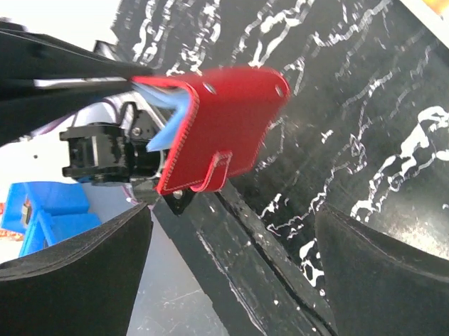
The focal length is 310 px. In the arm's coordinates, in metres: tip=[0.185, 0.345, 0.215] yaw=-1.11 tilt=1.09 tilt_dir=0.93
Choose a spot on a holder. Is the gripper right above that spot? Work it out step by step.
Holder: pixel (226, 130)
Going straight down, the gripper lands at: (366, 193)
Gap right in the picture ≈ -0.037 m
Gap up in the picture ≈ 0.046 m
Picture right, in the arm's axes = (cos(yaw), sin(yaw)) = (cos(-1.11), sin(-1.11)) = (0.445, -0.896)
Picture up, in the arm's axes = (-sin(yaw), cos(yaw)) = (0.896, 0.445)
Move = gap right × picture right + gap up × picture up = -0.037 × (0.445, -0.896) + 0.046 × (0.896, 0.445) = (0.025, 0.054) m
New position = tip + move = (0.185, 0.345) + (0.025, 0.054) = (0.210, 0.399) m
Distance to move = √(0.025² + 0.054²) = 0.060 m
Lined up (within 0.02 m)? 0.060 ≥ 0.02, so no
